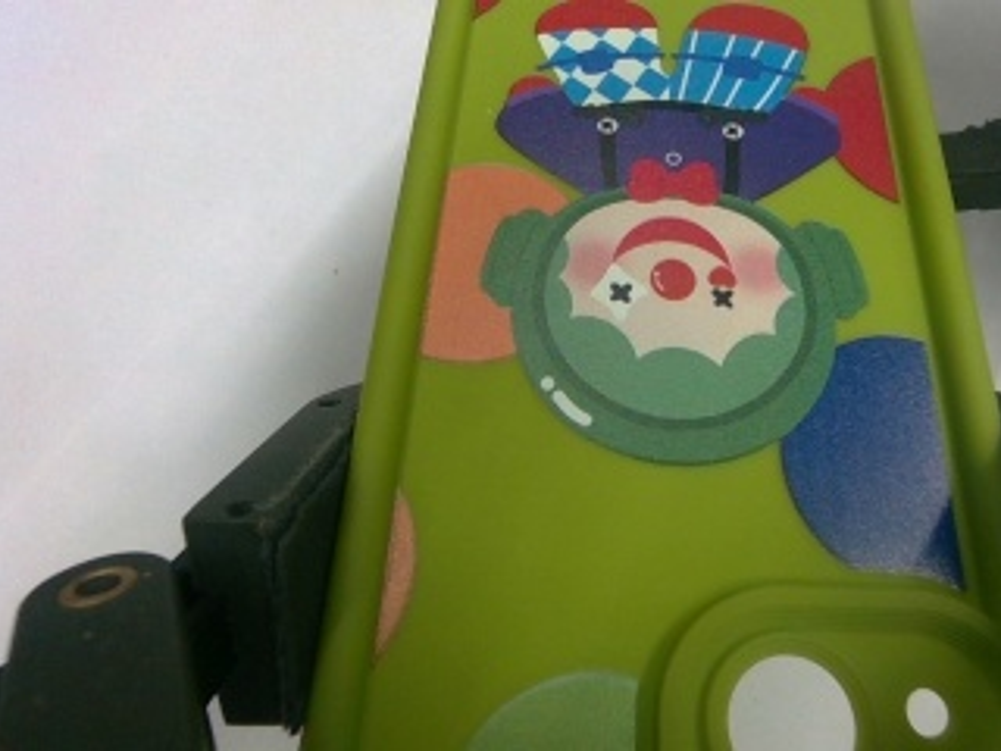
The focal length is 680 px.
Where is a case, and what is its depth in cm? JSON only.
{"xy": [658, 470], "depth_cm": 7.3}
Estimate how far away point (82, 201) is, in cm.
18.2
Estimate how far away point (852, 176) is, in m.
0.087
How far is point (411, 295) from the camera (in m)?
0.080
